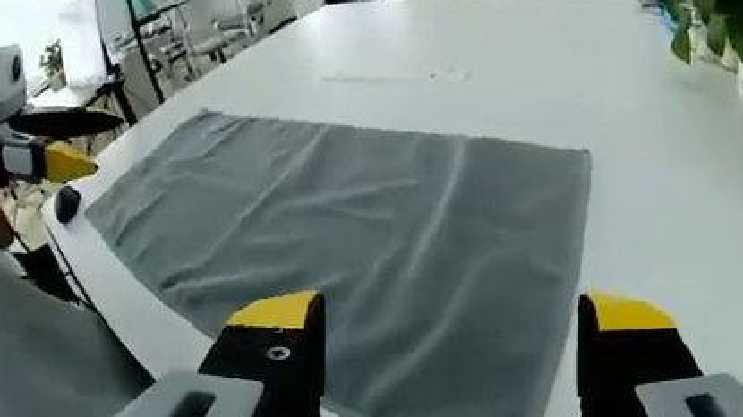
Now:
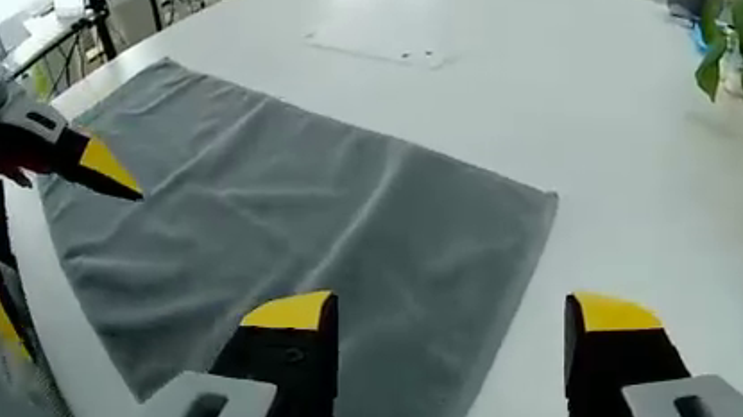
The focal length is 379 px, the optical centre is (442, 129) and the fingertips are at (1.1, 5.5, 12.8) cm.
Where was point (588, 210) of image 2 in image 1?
[615, 163]
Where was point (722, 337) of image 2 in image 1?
[740, 232]
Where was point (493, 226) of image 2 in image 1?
[547, 184]
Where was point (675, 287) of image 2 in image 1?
[694, 207]
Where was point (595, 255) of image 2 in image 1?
[629, 193]
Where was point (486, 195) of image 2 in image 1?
[535, 161]
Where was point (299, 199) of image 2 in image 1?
[392, 190]
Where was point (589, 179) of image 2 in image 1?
[608, 140]
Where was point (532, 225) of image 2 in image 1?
[575, 179]
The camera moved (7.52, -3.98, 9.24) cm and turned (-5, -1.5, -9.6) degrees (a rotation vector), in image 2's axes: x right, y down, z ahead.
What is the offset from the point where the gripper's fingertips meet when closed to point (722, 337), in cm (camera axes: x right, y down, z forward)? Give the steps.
Same point in image 1: (740, 232)
Lens distortion: too large to triangulate
Depth by eye ≈ 19.4 cm
Right of the camera ≈ 21.2 cm
Down from the camera ≈ 15.8 cm
Offset = (right, down, depth) − fingertips = (21.2, 15.8, 19.4) − (1.1, 5.5, 12.8) = (20.1, 10.3, 6.6) cm
Would the fingertips close on that exact spot? no
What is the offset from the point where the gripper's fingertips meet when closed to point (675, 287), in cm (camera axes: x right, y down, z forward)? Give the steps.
Same point in image 1: (694, 207)
Lens distortion: too large to triangulate
Depth by eye ≈ 23.8 cm
Right of the camera ≈ 18.4 cm
Down from the camera ≈ 12.5 cm
Offset = (right, down, depth) − fingertips = (18.4, 12.5, 23.8) − (1.1, 5.5, 12.8) = (17.3, 7.0, 11.0) cm
Would the fingertips close on that exact spot? no
